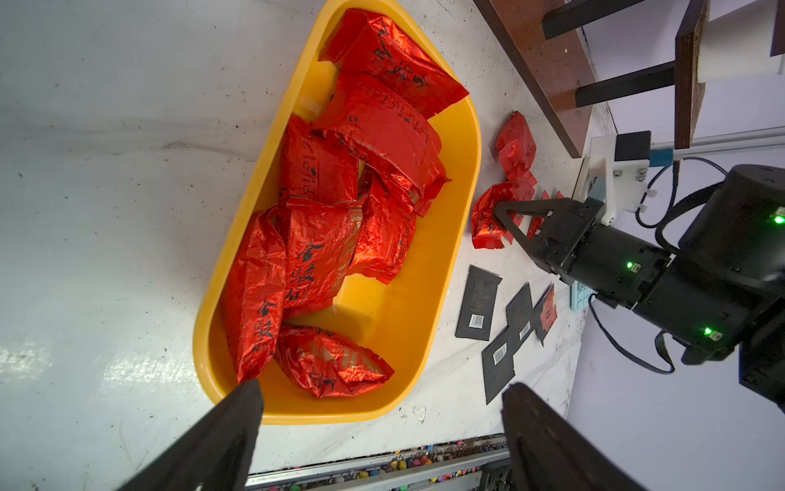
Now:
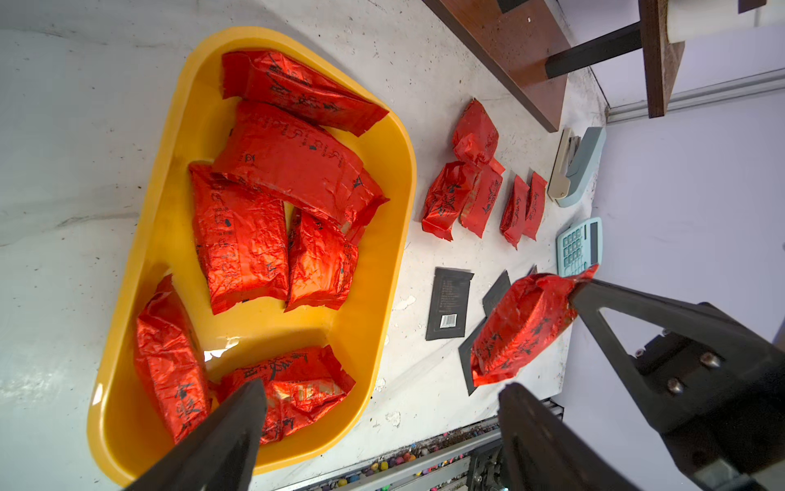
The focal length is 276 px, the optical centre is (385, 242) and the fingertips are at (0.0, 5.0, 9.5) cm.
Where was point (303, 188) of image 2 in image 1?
[396, 154]
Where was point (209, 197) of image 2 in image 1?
[301, 145]
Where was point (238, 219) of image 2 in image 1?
[322, 171]
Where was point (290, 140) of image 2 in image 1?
[388, 109]
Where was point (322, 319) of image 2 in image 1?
[368, 294]
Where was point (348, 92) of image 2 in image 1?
[439, 68]
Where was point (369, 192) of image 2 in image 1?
[436, 170]
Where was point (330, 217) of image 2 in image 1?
[414, 185]
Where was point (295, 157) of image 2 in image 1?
[392, 126]
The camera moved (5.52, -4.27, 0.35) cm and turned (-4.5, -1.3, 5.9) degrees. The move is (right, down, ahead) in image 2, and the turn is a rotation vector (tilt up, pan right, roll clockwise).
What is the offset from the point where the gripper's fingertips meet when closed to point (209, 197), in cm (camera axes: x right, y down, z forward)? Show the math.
Same point in image 1: (301, 145)
Lens distortion: small
Without the rotation = (301, 145) rotated by (4.5, 1.3, -5.9) degrees = (295, 130)
Shift in x = 295 − 209 = 86 px
Pixels from centre = 295 − 385 = -90 px
Depth = (focal length × move right − pixels from centre × move ahead) / shift = (276 × 5.52 − (-90) × 0.35) / 86 = (1523.52 − (-31.5)) / 86 = 1555.02 / 86 = 18.1 cm
Right of the camera ≈ -11.6 cm
Down from the camera ≈ -2.7 cm
From the fingertips = (right, down, depth) − fingertips = (-11.6, -2.7, 18.1) − (0.0, 5.0, 9.5) = (-11.6, -7.7, 8.6) cm
Between the fingers? no
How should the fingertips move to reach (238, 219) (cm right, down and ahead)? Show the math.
Same point in image 1: (322, 171)
Lens distortion: small
Without the rotation = (322, 171) rotated by (4.5, 1.3, -5.9) degrees = (319, 155)
Shift in x = 319 − 238 = 81 px
Pixels from centre = 319 − 385 = -66 px
Depth = (focal length × move right − pixels from centre × move ahead) / shift = (276 × 5.52 − (-66) × 0.35) / 81 = (1523.52 − (-23.1)) / 81 = 1546.62 / 81 = 19.1 cm
Right of the camera = (x − centre x) × depth / focal length = (238 − 385) × 19.1 / 276 = -10.2 cm
Down from the camera = (y − centre y) × depth / focal length = (219 − 242) × 19.1 / 276 = -1.6 cm
From the fingertips = (right, down, depth) − fingertips = (-10.2, -1.6, 19.1) − (0.0, 5.0, 9.5) = (-10.2, -6.6, 9.6) cm
Between the fingers? no
